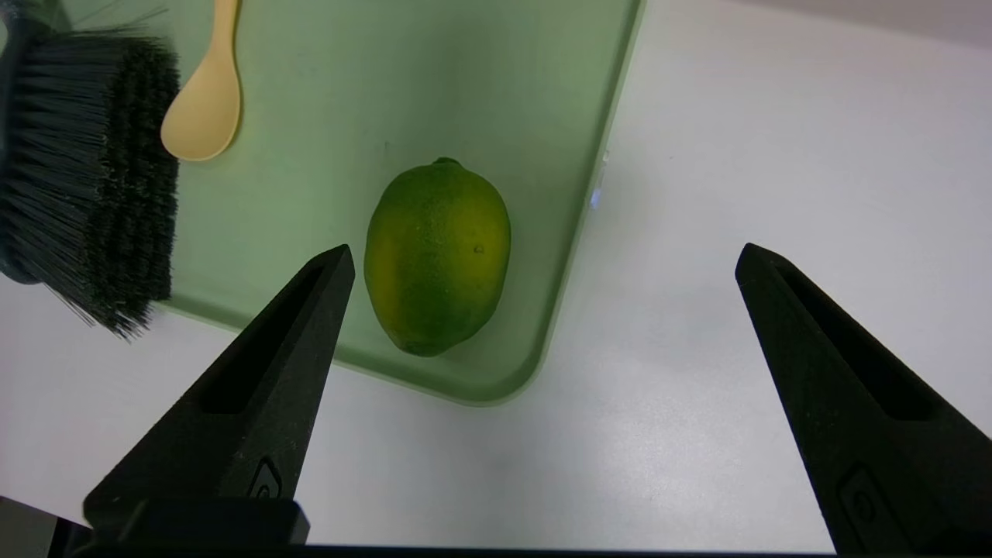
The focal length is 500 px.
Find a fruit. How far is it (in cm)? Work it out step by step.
Pixel: (437, 255)
Endpoints: (423, 356), (449, 158)
Span in pixels = √((449 - 423)² + (356 - 158)²) = 200 px
Real span ≈ 8.5 cm
Distance from the camera = focal length × real span / span in pixels = 500 × 8.5 / 200 = 21.2 cm
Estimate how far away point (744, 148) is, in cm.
24.1
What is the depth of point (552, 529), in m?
0.26
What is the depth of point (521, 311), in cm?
25.5
